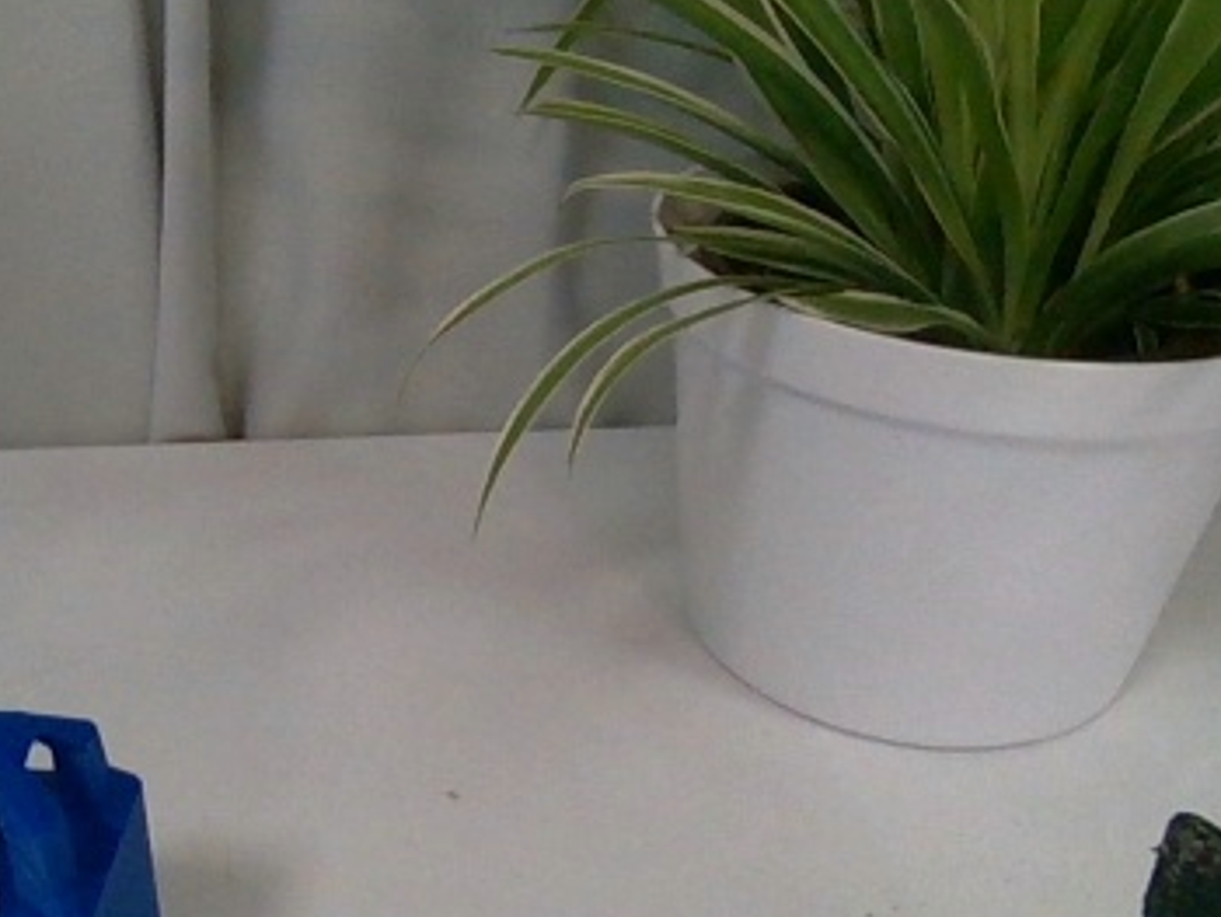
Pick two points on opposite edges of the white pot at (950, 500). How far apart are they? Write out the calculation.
True span ≈ 14.1 cm
Edges: (683, 521), (1199, 537)
Span in the image = √((1199 - 683)² + (537 - 521)²) = 516 px
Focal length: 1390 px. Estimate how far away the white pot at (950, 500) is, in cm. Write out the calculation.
Depth = focal length × true span / span in the image = 1390 × 14.1 / 516 = 38.0 cm
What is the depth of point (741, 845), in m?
0.373
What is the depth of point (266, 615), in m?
0.467
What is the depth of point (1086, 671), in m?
0.394
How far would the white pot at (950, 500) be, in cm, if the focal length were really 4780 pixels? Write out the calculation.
Depth = focal length × true span / span in the image = 4780 × 14.1 / 516 = 130.6 cm
